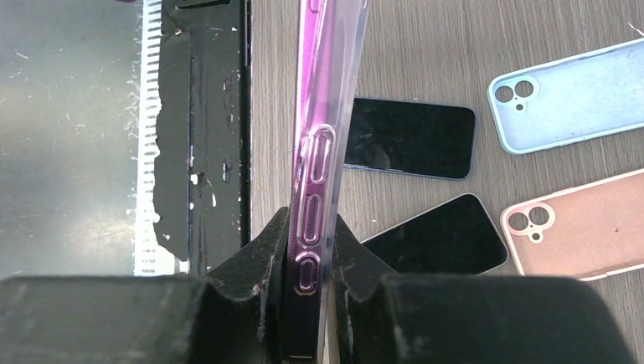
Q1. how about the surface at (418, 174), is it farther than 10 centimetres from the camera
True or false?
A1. true

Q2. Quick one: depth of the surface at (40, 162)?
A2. 44.0 centimetres

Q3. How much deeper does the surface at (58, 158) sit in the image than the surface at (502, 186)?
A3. 10.1 centimetres

